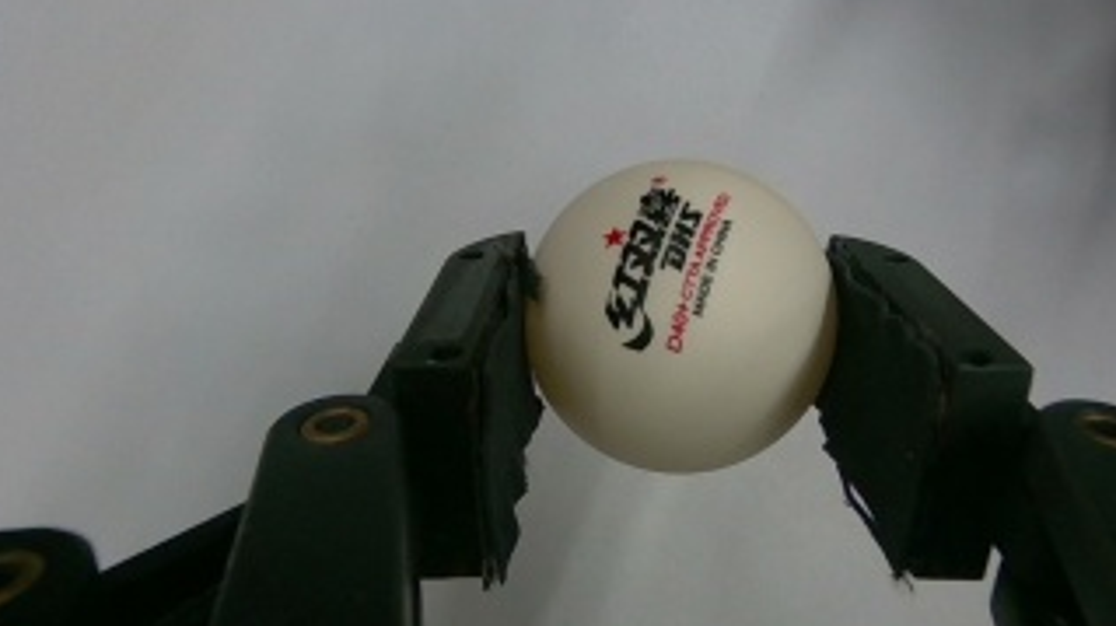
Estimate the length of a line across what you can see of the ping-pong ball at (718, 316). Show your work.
True size ~ 3.4 cm
Opposite edges: (526, 316), (834, 316)
Apparent size = 834 - 526 = 308 px
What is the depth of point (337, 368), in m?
0.17
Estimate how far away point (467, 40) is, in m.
0.21
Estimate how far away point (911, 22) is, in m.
0.22
